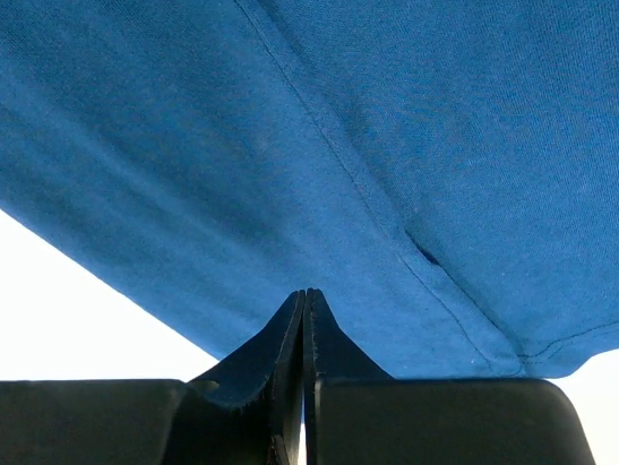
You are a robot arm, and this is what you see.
Which of these two is further from the camera: the spot at pixel <590, 74>, the spot at pixel <232, 308>?
the spot at pixel <232, 308>

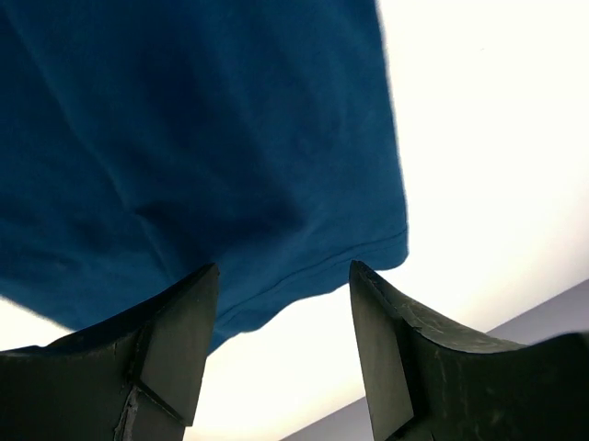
Which of these two is further from the camera: the spot at pixel <550, 276>, the spot at pixel <466, 40>?
the spot at pixel <550, 276>

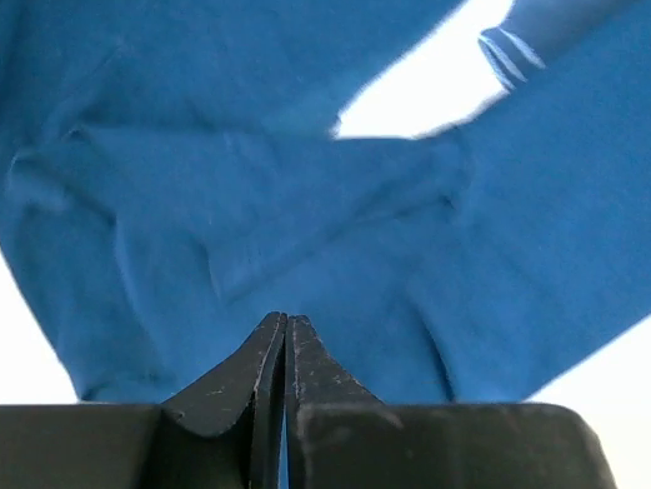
Which of these two is further from the camera: the spot at pixel <108, 474>, the spot at pixel <574, 339>?
the spot at pixel <574, 339>

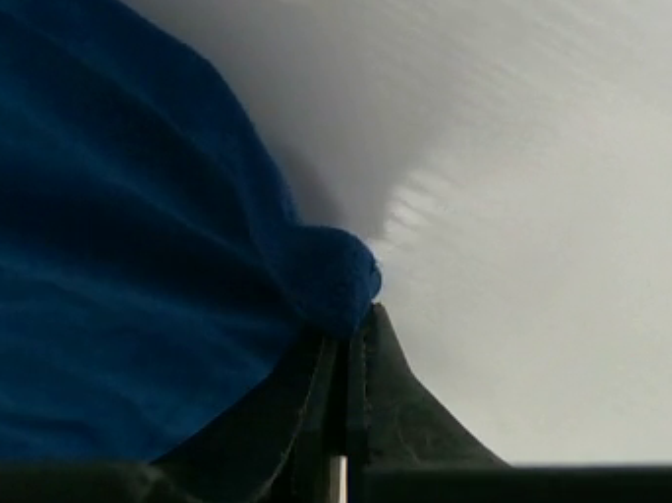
Which of these two is further from the camera: the spot at pixel <458, 348>, the spot at pixel <254, 171>?
the spot at pixel <458, 348>

